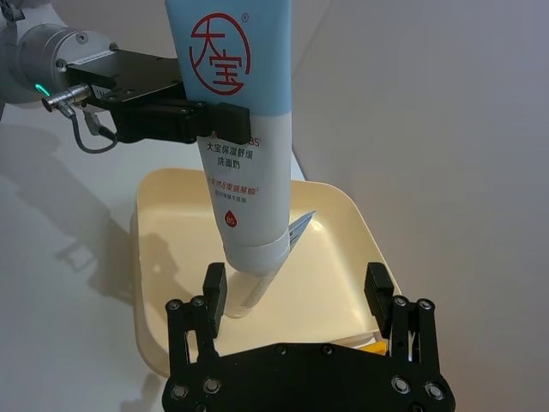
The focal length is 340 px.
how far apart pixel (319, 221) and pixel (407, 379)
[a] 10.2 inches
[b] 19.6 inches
b
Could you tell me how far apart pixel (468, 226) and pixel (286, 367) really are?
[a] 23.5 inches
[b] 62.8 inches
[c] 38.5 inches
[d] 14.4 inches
d
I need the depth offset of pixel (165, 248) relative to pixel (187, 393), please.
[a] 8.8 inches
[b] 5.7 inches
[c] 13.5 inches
c
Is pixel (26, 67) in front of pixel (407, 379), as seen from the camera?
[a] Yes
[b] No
b
